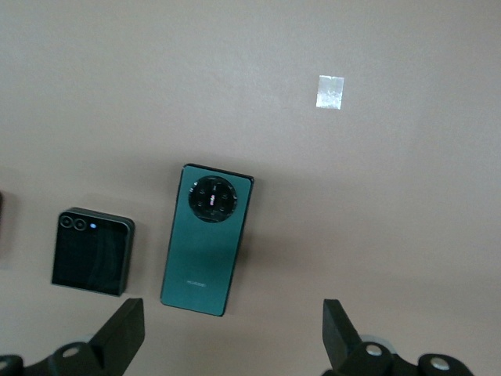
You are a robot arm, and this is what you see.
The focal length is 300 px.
Input: To keep a tool well away from the black phone near (95, 239), on which side of the green phone near (213, 195) should it wait, right or left in the image?
Output: right
Input: Suppose someone exchanges the positions of the green phone near (213, 195) and the black phone near (95, 239); where would the green phone near (213, 195) sit relative to the black phone near (95, 239) in the photo, right or left?
Output: left
